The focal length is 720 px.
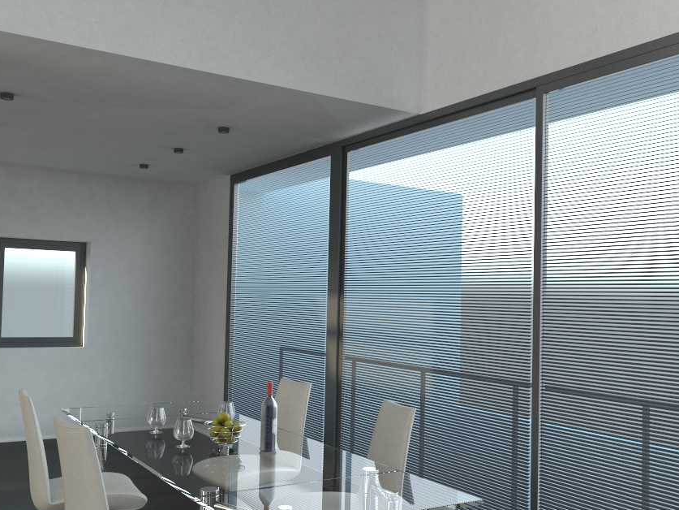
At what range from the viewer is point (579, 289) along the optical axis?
3665mm

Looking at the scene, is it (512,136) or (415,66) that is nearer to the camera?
(512,136)

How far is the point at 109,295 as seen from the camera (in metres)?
7.47

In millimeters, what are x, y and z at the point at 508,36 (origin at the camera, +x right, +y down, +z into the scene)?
(962, -1243, 4175)

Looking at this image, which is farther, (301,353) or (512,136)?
(301,353)

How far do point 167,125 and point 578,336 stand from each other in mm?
3218

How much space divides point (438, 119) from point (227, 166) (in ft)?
9.03

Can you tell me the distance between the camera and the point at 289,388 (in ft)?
14.4

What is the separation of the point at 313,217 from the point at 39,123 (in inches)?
86.7

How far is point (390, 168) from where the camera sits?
5050mm

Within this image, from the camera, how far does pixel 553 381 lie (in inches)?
148

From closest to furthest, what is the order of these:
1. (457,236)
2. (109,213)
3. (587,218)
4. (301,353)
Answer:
(587,218)
(457,236)
(301,353)
(109,213)

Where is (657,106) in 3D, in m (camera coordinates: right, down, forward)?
(1.45, -0.68, 3.36)

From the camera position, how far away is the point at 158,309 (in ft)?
25.4

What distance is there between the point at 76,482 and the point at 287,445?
3.64 ft

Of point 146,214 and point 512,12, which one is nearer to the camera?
point 512,12

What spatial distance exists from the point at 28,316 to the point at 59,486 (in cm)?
402

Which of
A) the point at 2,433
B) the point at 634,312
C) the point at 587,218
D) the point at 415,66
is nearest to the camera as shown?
the point at 634,312

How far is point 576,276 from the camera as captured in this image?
3686mm

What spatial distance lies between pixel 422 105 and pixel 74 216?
4.16 meters

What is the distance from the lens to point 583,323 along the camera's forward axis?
3.63 metres

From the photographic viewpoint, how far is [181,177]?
24.6 feet

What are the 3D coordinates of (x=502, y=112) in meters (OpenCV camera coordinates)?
(0.94, -0.82, 4.22)
